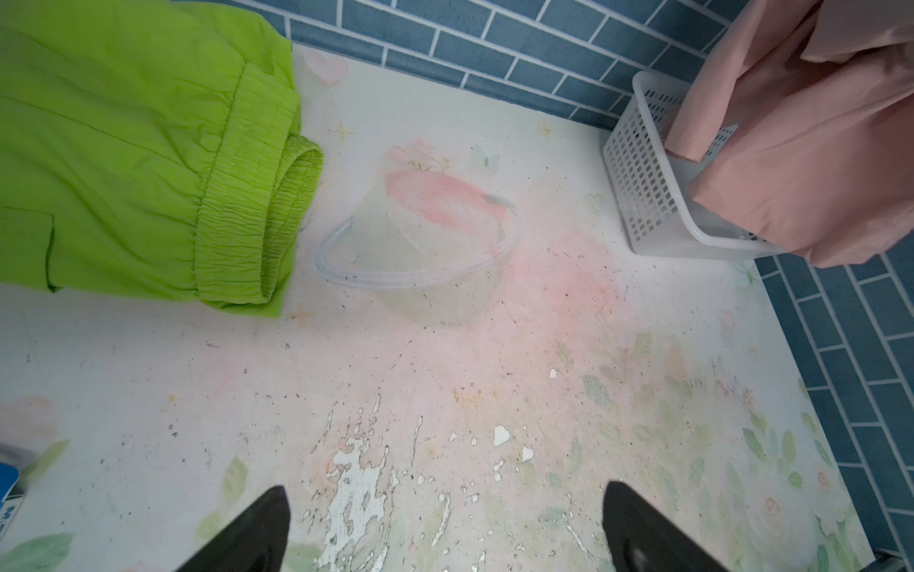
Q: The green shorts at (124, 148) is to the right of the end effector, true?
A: no
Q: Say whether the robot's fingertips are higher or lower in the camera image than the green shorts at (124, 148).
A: lower
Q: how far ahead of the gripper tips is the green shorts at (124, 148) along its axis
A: 20.8 centimeters
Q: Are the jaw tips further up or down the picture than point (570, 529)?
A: up
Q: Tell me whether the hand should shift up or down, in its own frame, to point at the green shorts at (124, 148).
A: up
